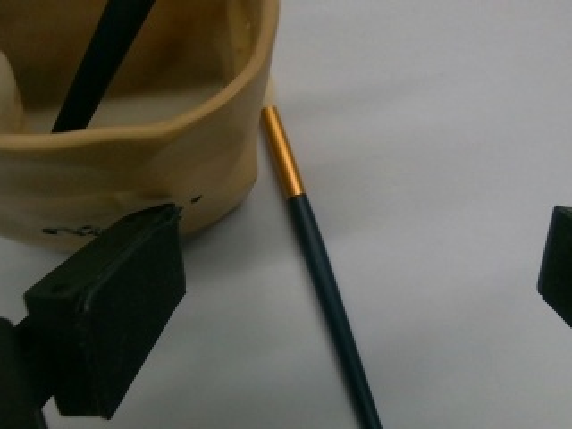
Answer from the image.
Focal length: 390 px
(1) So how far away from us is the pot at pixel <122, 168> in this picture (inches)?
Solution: roughly 2.8 inches
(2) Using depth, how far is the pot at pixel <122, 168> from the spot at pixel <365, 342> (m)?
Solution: roughly 0.099 meters
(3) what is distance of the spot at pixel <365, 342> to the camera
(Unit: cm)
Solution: roughly 13.3 centimeters
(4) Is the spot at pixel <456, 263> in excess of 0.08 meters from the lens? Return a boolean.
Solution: true
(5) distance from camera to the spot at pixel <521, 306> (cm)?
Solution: roughly 14.2 centimeters
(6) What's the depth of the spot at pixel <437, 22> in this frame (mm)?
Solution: roughly 169 millimeters
